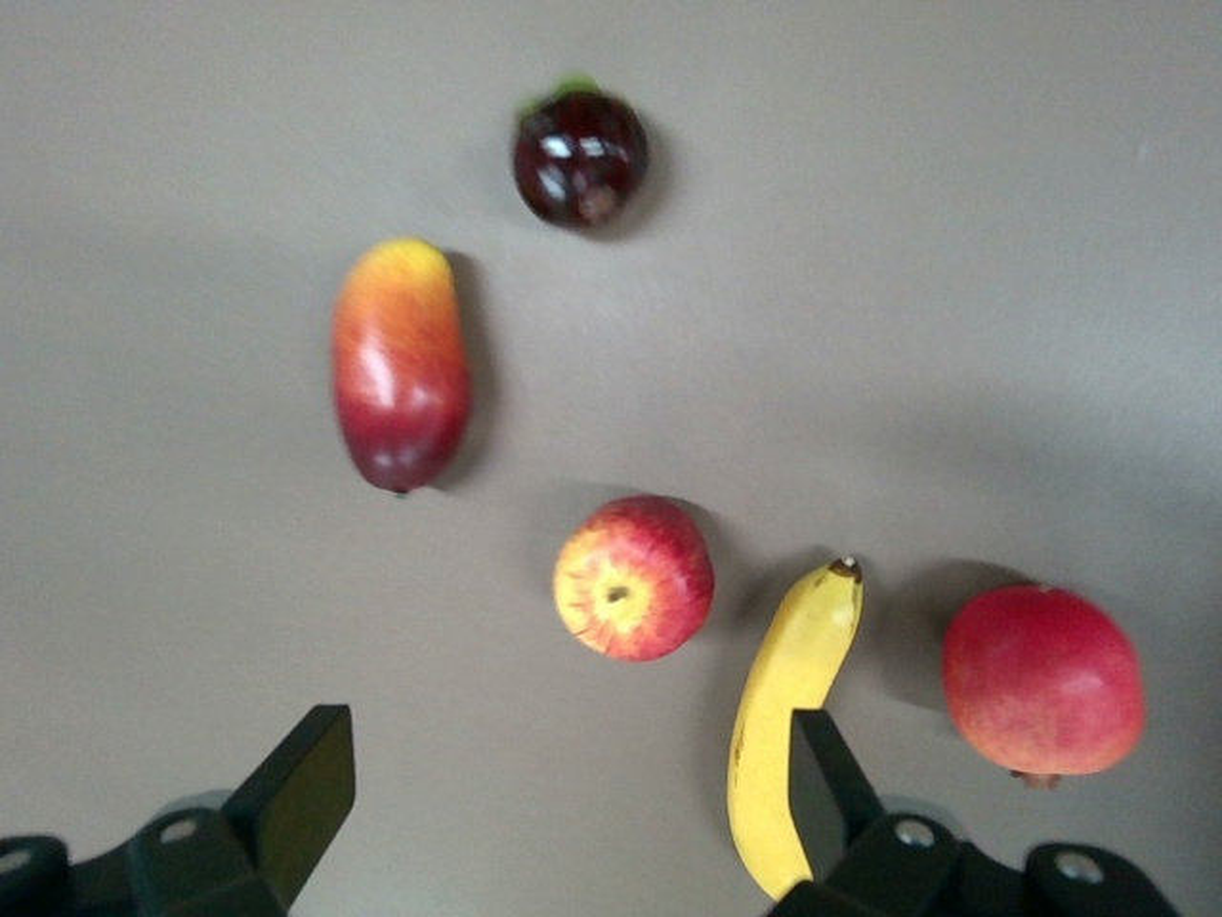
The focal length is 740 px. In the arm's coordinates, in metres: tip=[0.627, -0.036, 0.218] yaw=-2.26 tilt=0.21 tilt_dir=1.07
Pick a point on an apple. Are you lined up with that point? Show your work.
Apple: pixel (634, 568)
Spot straight below the gripper: (668, 567)
Error right in the picture ≈ -0.014 m
Error up in the picture ≈ 0.000 m
Picture right, in the arm's axes = (cos(yaw), sin(yaw)) = (cos(-2.26), sin(-2.26)) = (-0.636, -0.772)
Picture up, in the arm's axes = (-sin(yaw), cos(yaw)) = (0.772, -0.636)
Move = error right · picture right + error up · picture up = -0.014 · (-0.636, -0.772) + 0.000 · (0.772, -0.636) = (0.009, 0.011) m
New position = tip + move = (0.627, -0.036) + (0.009, 0.011) = (0.636, -0.025) m
Length of the move = √(0.009² + 0.011²) = 0.014 m
Lined up (within 0.02 m)? 0.014 < 0.02, so yes
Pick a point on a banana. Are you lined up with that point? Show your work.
Banana: pixel (808, 639)
Spot straight below the gripper: (668, 567)
Error right in the picture ≈ 0.059 m
Error up in the picture ≈ -0.038 m
Picture right, in the arm's axes = (cos(yaw), sin(yaw)) = (cos(-2.26), sin(-2.26)) = (-0.636, -0.772)
Picture up, in the arm's axes = (-sin(yaw), cos(yaw)) = (0.772, -0.636)
Move = error right · picture right + error up · picture up = 0.059 · (-0.636, -0.772) + (-0.038) · (0.772, -0.636) = (-0.067, -0.021) m
New position = tip + move = (0.627, -0.036) + (-0.067, -0.021) = (0.560, -0.057) m
Length of the move = √((-0.067)² + (-0.021)²) = 0.070 m
Lined up (within 0.02 m)? 0.070 ≥ 0.02, so no
